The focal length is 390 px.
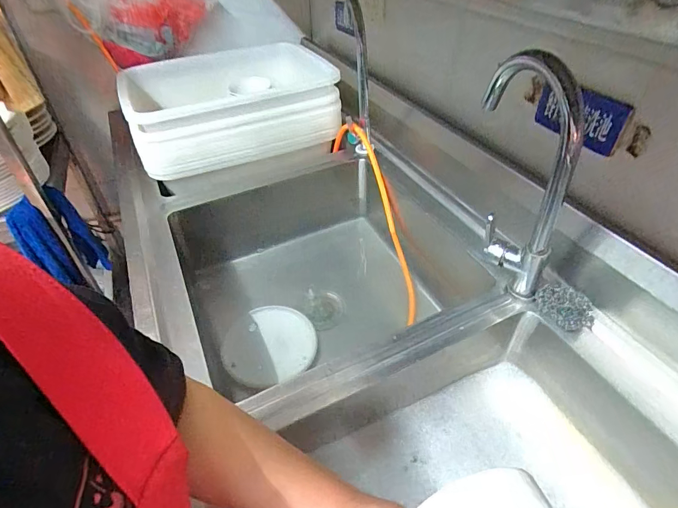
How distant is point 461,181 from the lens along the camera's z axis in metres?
0.856

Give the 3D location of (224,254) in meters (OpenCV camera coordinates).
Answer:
(-0.282, 0.002, 0.969)

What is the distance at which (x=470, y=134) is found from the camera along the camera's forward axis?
0.798 meters

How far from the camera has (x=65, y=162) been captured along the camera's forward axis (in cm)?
133.3

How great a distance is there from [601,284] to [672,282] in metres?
0.124

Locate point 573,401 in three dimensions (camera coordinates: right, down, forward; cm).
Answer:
(38.5, 24.3, 64.7)

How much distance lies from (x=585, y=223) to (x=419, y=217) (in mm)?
340

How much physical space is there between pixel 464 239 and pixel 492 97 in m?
0.292

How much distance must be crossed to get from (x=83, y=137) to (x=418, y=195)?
3.649ft

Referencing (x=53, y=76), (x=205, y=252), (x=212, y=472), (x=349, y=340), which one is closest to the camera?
(x=212, y=472)

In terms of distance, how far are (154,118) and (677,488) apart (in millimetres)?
1120

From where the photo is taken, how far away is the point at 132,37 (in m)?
1.125

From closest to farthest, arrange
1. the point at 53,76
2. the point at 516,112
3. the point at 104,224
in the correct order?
1. the point at 516,112
2. the point at 53,76
3. the point at 104,224

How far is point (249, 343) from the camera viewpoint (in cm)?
79.0

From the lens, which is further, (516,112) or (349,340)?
(349,340)

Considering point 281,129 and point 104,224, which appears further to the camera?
point 104,224

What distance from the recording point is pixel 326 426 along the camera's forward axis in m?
0.589

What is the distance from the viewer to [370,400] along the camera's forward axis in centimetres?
58.9

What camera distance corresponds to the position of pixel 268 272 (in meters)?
0.995

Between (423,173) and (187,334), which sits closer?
(187,334)

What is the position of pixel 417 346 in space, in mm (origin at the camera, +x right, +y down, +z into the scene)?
(119, 140, 596)

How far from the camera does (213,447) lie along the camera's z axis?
0.361 metres

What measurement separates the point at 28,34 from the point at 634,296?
1.578m
